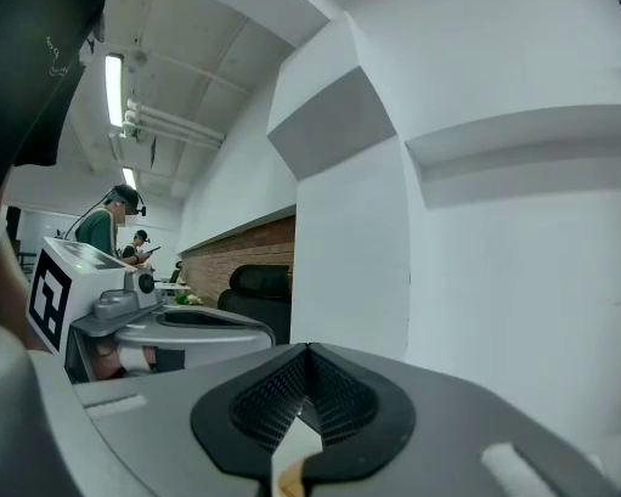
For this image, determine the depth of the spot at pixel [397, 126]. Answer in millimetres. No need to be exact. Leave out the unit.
424

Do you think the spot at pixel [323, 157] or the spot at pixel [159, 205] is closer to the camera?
spot at pixel [323, 157]

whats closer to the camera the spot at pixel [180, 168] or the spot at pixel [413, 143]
spot at pixel [413, 143]

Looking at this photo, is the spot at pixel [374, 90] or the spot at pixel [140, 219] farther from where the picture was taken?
spot at pixel [140, 219]

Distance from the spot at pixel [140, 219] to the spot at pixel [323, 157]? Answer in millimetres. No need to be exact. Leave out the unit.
5851

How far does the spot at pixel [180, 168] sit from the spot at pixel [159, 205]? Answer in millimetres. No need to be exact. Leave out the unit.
1979

